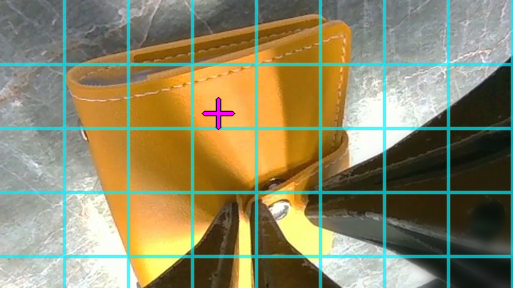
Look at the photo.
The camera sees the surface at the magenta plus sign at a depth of 0.12 meters.
